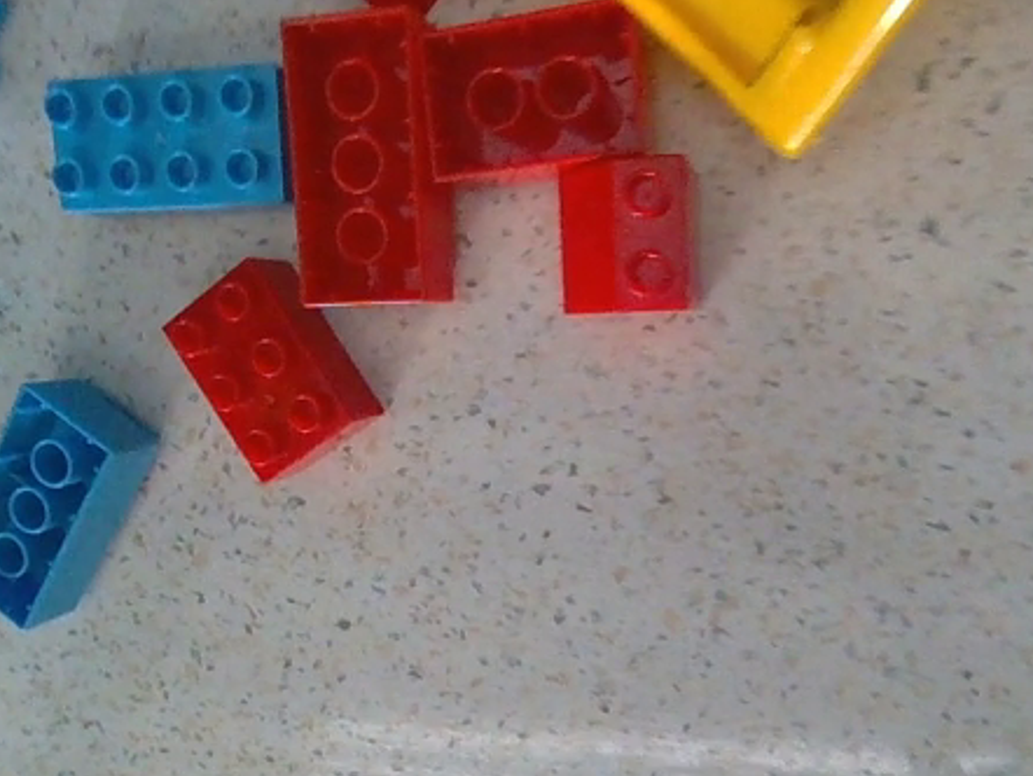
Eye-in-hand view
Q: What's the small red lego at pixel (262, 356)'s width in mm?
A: Probably around 34 mm.
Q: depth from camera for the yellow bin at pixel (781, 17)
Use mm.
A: That's 163 mm.
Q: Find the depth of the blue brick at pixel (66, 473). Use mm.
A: Estimated at 250 mm.
